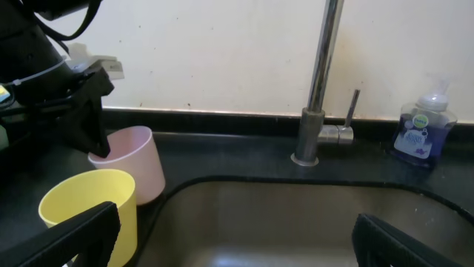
1. Sideways, where's the blue soap pump bottle at (420, 129) compared to the fingertips? A rough figure will do. Reply in plain English.
It's 31 cm to the right.
2. Estimate the left/right move needed to align the gripper with the chrome tap at (320, 89). A rough figure will do. Reply in plain English.
Roughly 12 cm to the right for the chrome tap at (320, 89).
3. What is the depth gap between the gripper fingertips and the blue soap pump bottle at (420, 129), along the approach direction only? A rough figure will do. Reply in plain English.
30 cm from the fingertips.
4. Give the depth of the chrome tap at (320, 89) relative to the camera. A rough figure will do. Reply in plain English.
The camera is 36 cm from the chrome tap at (320, 89).
